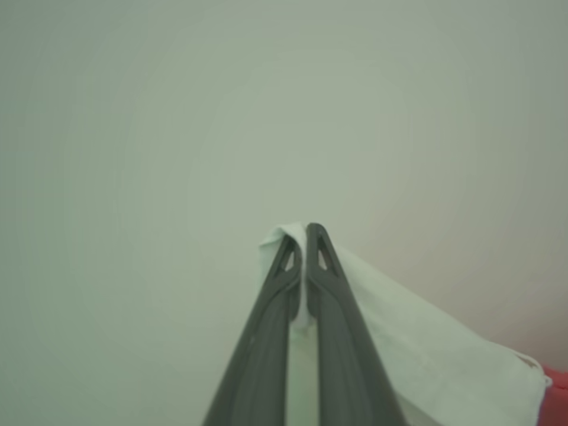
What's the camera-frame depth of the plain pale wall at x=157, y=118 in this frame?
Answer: about 29.6 cm
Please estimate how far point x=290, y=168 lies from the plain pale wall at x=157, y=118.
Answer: about 14.2 cm
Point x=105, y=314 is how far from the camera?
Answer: about 25.6 cm
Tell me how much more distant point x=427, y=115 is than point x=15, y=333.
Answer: about 9.4 cm
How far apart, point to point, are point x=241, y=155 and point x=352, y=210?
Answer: about 13.7 cm
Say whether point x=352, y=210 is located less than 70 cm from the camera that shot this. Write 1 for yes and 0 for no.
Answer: 1
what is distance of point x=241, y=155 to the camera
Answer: about 30.4 cm
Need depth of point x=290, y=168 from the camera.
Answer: about 30.8 cm
